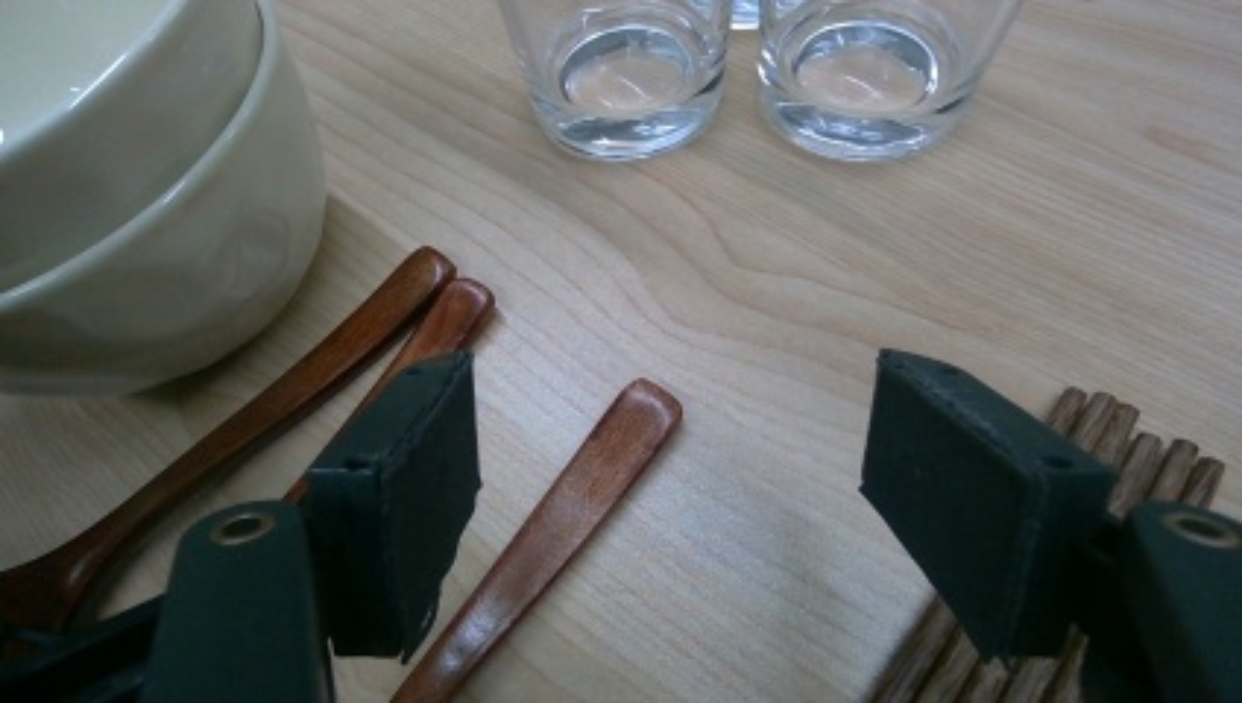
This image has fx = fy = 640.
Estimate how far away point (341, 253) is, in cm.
19.4
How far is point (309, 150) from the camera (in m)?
0.161
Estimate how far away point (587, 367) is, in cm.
16.5
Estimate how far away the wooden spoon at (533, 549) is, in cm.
13.7
